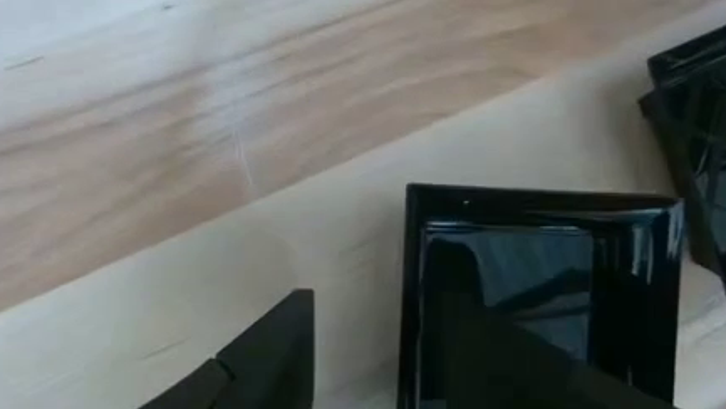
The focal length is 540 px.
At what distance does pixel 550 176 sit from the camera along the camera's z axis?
0.427ft

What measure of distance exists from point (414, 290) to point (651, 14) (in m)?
0.092

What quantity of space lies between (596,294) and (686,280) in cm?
3.7

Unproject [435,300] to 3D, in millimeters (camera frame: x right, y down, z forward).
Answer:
(14, 19, 110)

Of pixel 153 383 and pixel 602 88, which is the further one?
pixel 602 88

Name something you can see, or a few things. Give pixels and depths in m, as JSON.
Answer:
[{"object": "square glossy black mini plate", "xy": [577, 302], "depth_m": 0.120}]

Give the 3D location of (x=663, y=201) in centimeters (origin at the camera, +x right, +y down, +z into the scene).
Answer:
(6.2, 0.0, 11.6)

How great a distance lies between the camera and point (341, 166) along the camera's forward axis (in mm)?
117

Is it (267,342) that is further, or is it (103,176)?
(103,176)

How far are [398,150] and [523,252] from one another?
35mm

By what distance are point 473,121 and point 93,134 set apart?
8.1 centimetres

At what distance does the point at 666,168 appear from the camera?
13.8 centimetres

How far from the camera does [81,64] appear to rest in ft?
0.339

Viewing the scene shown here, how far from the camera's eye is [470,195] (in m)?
0.106

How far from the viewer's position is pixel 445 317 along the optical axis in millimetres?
99

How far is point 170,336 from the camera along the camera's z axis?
0.108 metres

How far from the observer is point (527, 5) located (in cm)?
12.9
